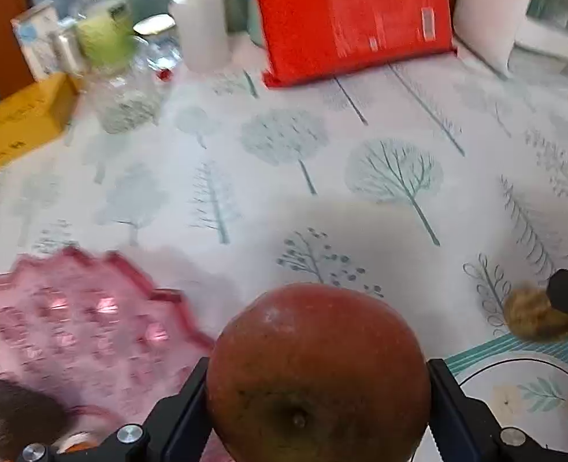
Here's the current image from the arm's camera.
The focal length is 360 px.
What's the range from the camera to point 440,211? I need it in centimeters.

About 28.9 cm from the camera.

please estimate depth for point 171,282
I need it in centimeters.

It's 26.0 cm away.

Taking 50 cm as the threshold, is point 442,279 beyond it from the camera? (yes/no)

no

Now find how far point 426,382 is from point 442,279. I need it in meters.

Just about 0.188 m.

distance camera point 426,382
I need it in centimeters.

The camera is 8.4 cm from point 426,382.

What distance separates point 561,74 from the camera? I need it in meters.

Roughly 0.430 m from the viewpoint.

